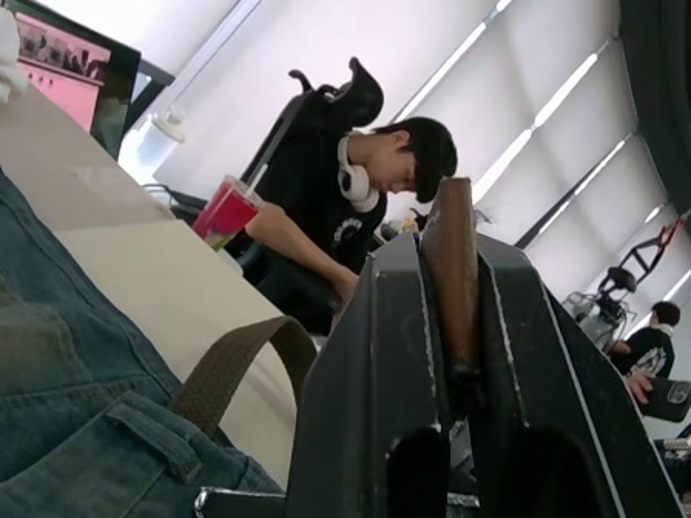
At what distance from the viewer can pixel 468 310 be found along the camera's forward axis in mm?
74

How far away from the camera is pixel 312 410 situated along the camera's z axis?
0.215 feet

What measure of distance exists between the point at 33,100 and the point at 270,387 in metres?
0.419

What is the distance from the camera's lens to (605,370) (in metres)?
0.065

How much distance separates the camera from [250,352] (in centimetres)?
41.1

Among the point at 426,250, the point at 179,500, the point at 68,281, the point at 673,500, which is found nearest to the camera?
the point at 673,500

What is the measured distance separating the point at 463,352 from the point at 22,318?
0.327m

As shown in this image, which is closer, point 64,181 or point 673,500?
point 673,500

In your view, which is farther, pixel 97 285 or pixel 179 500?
pixel 97 285

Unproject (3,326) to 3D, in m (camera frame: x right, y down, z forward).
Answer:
(-0.173, 0.034, 0.323)

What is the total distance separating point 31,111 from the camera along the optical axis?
0.635 meters

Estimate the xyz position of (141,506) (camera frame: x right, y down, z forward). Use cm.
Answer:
(-8.9, 10.8, 28.1)

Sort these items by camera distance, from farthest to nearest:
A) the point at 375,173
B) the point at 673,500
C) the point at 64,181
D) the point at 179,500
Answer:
1. the point at 375,173
2. the point at 64,181
3. the point at 179,500
4. the point at 673,500

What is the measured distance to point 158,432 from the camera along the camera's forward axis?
1.051 feet

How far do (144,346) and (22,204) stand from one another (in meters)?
0.143

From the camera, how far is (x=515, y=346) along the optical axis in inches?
2.58

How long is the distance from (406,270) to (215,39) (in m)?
1.476

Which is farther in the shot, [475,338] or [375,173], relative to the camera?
[375,173]

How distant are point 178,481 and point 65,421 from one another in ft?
0.199

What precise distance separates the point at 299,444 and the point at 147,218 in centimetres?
60.6

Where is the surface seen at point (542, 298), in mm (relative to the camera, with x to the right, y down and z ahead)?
(24, 5, 72)

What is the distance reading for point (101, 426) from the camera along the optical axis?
30.8cm

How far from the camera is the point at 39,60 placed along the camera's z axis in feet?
2.939
